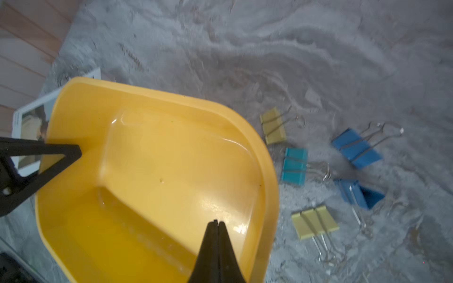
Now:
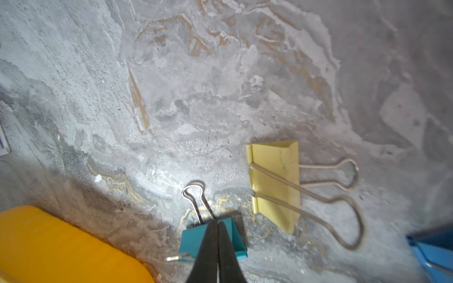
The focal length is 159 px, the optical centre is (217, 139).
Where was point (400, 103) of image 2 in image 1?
[309, 99]
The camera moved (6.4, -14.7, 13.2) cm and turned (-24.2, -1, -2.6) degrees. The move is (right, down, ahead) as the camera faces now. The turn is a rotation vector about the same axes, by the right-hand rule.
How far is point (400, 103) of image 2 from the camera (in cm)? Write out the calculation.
Match in image 1: (309, 99)
Lens distortion: small
Corrected for the turn = (309, 99) rotated by (24.2, 1, 2.6) degrees = (338, 18)
Parallax in y = 18 − 103 = -85 px
Pixels from centre = 18 − 139 = -121 px
Depth = (focal length × move down − pixels from centre × move ahead) ÷ parallax = (159 × (-14.7) − (-121) × 13.2) ÷ (-85) = (-2337.3 − (-1597.2)) ÷ (-85) = -740.1 ÷ (-85) = 8.7 cm
